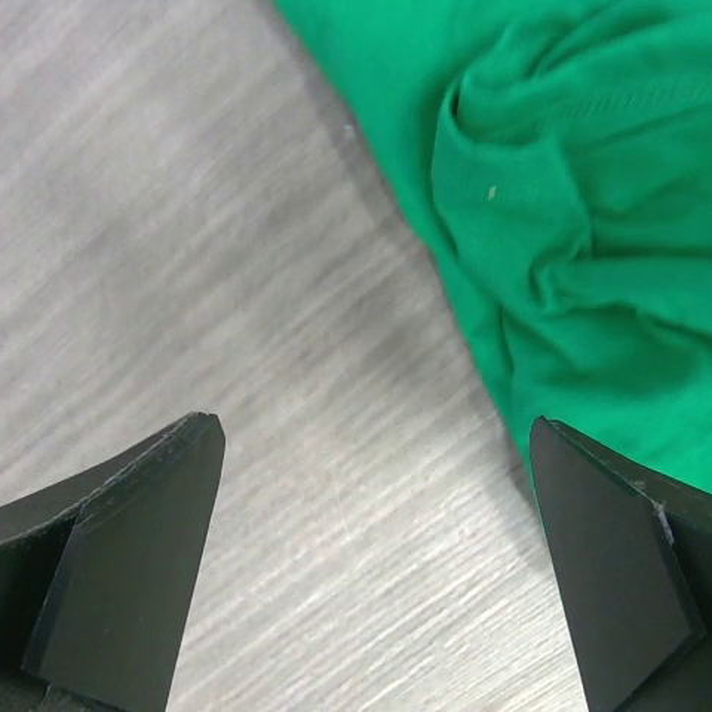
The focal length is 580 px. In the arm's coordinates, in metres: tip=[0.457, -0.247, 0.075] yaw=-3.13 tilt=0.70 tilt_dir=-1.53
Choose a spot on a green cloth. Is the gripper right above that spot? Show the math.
Green cloth: at (626, 177)
Spot straight below the gripper: (381, 383)
Error right in the image ≈ 0.067 m
Error up in the image ≈ 0.065 m
Image right, in the arm's axes = (cos(yaw), sin(yaw)) = (cos(-3.13), sin(-3.13)) = (-1.000, -0.012)
Image up, in the arm's axes = (-sin(yaw), cos(yaw)) = (0.012, -1.000)
Move = error right × image right + error up × image up = 0.067 × (-1.000, -0.012) + 0.065 × (0.012, -1.000) = (-0.066, -0.066) m
New position = tip + move = (0.457, -0.247) + (-0.066, -0.066) = (0.391, -0.313) m
Length of the move = √((-0.066)² + (-0.066)²) = 0.093 m
Lined up (within 0.02 m)? 0.093 ≥ 0.02, so no
